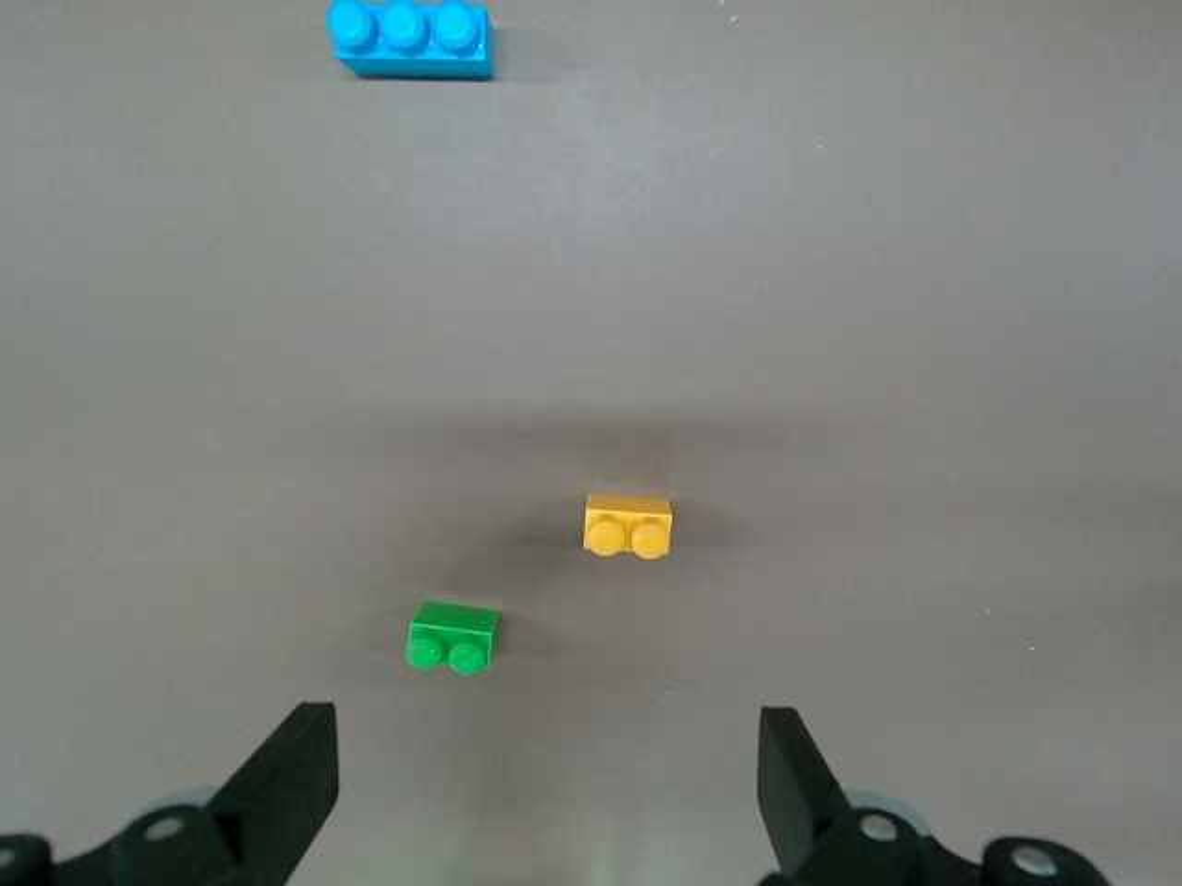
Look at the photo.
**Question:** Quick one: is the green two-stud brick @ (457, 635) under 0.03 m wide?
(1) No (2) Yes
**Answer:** (1) No

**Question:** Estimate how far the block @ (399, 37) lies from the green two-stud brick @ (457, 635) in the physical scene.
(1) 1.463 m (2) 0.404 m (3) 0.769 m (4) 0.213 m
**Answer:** (2) 0.404 m

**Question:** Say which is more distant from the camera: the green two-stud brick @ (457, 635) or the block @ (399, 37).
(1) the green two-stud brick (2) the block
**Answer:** (1) the green two-stud brick

